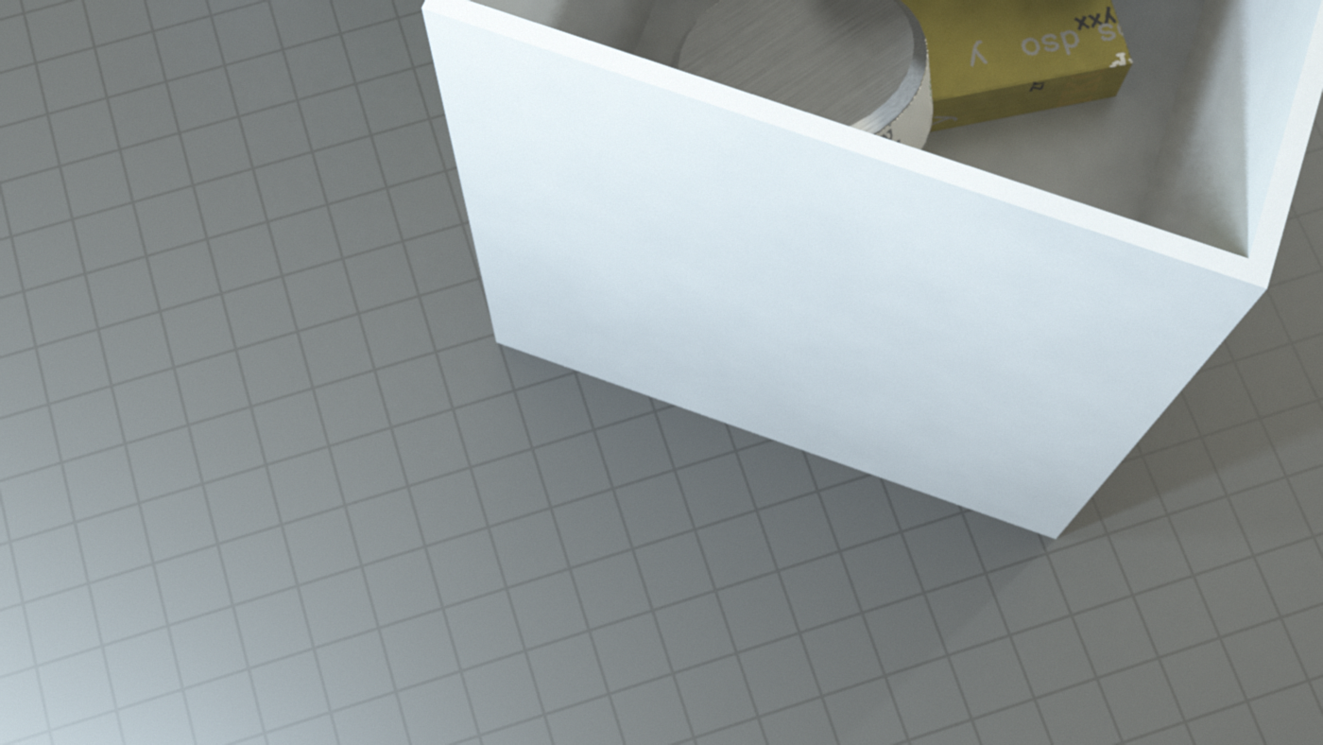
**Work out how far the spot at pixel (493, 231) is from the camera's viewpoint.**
about 53.5 cm

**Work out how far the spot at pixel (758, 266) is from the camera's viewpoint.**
about 48.9 cm

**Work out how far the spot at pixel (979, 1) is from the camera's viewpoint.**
about 64.2 cm

